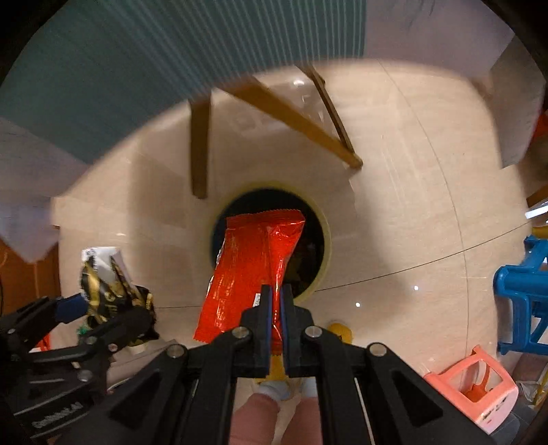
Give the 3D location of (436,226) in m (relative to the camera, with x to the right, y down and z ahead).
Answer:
(0.492, -0.028, 0.500)

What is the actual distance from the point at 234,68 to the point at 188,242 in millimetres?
650

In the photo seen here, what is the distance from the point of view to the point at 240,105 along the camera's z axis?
68.3 centimetres

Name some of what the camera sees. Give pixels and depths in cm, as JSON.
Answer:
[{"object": "red foil packet", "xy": [253, 270], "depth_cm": 13.6}, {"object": "yellow-rimmed round bin", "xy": [327, 240], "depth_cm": 33.3}, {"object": "tiled floor", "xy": [394, 212], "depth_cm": 53.4}]

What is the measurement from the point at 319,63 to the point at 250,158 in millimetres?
587

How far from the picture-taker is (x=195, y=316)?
2.077ft

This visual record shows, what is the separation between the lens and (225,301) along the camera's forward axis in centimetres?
13.3

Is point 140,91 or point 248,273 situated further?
point 248,273

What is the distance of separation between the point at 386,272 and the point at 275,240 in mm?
504

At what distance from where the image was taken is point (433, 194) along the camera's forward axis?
1.675ft

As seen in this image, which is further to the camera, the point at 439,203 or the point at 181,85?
the point at 439,203

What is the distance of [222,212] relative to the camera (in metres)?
0.391

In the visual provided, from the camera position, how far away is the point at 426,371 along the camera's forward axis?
0.447 metres

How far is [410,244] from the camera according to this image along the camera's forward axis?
0.515m

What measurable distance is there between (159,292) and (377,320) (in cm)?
73.7

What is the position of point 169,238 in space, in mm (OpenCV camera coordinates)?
(-377, 8, 686)

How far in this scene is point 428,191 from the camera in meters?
0.516

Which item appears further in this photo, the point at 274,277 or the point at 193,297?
the point at 193,297
